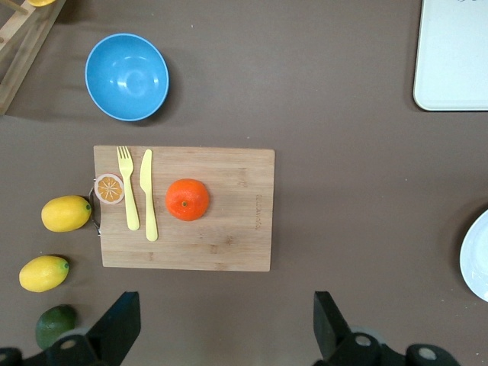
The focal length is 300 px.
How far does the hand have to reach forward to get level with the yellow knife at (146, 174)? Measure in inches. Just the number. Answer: 15.2
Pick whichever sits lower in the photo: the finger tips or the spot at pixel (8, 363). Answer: the spot at pixel (8, 363)
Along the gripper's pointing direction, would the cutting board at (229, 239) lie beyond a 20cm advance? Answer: yes
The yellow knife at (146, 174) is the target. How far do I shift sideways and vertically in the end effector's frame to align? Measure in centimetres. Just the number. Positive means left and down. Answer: (17.4, -4.9)
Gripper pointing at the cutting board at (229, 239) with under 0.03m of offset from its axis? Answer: no
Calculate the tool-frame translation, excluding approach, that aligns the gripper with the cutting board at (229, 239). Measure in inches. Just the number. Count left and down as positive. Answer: (0.9, 3.0)
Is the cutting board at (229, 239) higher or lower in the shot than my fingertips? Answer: higher
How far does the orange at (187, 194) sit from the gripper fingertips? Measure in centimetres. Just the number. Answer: 34.9
